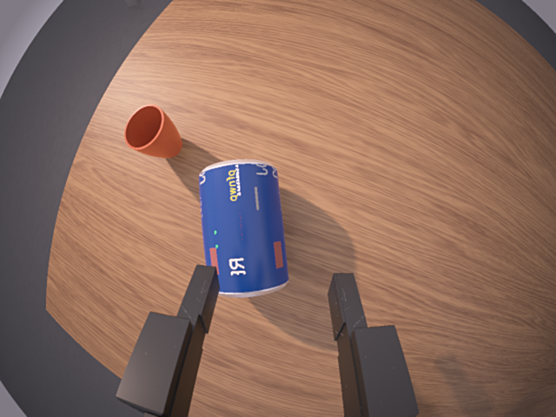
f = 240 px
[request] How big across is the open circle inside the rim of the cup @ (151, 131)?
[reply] roughly 4.6 cm
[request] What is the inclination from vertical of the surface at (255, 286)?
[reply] roughly 70°
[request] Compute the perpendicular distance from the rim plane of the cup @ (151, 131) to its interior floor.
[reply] roughly 6.3 cm
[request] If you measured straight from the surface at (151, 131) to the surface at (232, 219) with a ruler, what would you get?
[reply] roughly 16.4 cm
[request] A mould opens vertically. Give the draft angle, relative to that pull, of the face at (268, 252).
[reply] roughly 48°
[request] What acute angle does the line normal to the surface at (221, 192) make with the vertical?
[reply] roughly 11°
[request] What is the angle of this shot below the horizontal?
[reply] roughly 84°
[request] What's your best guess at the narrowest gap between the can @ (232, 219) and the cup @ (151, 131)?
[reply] roughly 5.6 cm
